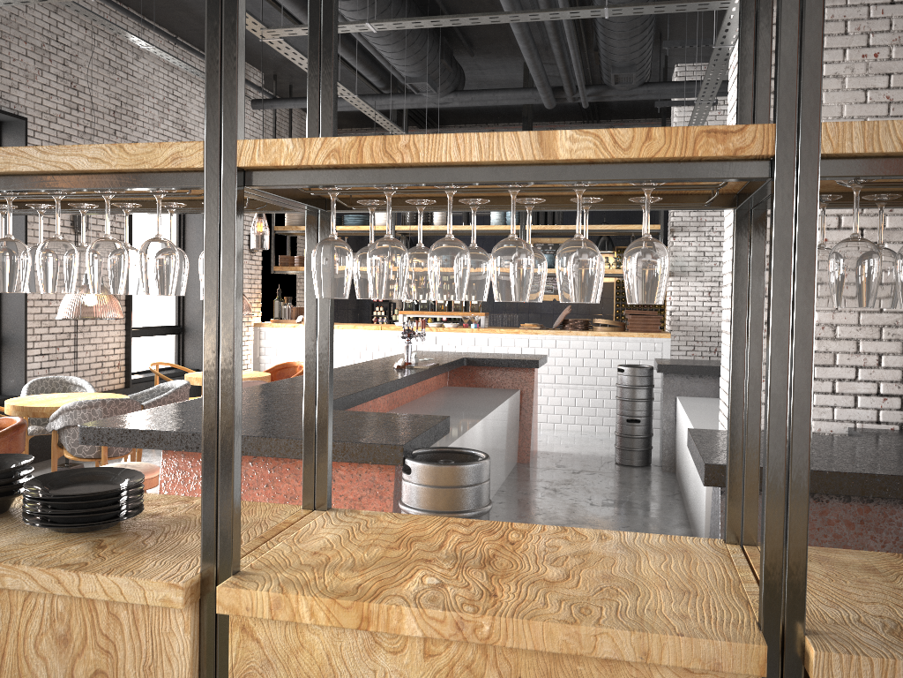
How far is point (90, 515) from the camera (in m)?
2.15
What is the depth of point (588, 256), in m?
1.97
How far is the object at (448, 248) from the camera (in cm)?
180.6
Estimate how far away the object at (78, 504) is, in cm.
217.6
